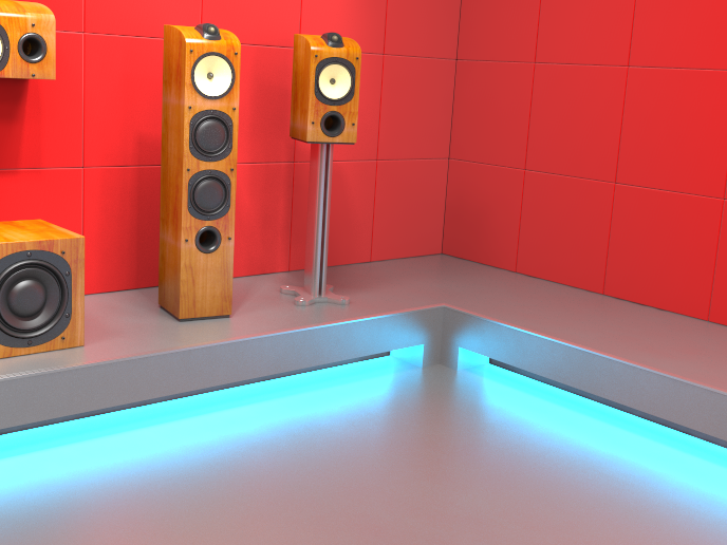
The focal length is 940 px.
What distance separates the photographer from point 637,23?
12.9 ft

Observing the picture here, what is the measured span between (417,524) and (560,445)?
79 centimetres

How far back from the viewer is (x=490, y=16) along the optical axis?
14.9 ft

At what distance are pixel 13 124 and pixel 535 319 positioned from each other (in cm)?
209

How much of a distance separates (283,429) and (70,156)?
132 cm

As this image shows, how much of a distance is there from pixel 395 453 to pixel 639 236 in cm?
169

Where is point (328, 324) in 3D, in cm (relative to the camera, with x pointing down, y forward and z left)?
(19, 343, 13)

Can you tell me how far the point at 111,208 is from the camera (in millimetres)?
3631

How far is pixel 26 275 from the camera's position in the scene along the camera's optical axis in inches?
112

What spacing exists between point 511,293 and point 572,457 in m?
1.22

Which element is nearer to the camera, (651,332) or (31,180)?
(31,180)

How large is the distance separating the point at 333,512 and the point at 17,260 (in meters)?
1.21

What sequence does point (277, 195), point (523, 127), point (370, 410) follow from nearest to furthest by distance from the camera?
point (370, 410), point (277, 195), point (523, 127)

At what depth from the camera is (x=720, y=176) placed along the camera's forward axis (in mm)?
3737

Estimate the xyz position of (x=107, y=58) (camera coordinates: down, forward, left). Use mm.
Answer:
(-808, 3495, 968)

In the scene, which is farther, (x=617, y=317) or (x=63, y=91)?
(x=617, y=317)

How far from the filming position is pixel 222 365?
3158mm

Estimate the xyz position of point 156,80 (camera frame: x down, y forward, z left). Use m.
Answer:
(-0.75, 3.65, 0.81)

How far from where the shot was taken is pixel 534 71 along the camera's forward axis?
4.37 m

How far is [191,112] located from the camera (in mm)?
3198

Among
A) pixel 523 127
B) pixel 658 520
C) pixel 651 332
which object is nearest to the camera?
pixel 658 520

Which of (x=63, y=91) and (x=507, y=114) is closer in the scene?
(x=63, y=91)

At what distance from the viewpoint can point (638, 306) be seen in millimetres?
4022
